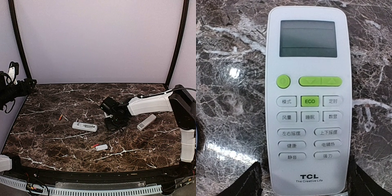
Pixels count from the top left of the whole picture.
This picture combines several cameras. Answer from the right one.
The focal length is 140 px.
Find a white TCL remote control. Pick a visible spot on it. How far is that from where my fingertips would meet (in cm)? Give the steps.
Where the fingertips would meet: at (303, 169), depth: about 9.4 cm
White TCL remote control: at (307, 102), depth: about 8.4 cm
Forward = object depth - fingertip depth = 8.4 - 9.4 = -1.0 cm
Right of the fingertips: about 0.3 cm
Down from the fingertips: about -4.9 cm
Distance = sqrt(forward^2 + right^2 + down^2) = sqrt((-1.0)^2 + 0.3^2 + (-4.9)^2) = 5.0 cm
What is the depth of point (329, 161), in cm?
8.6
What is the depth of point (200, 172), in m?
0.097
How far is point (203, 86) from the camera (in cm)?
9.6
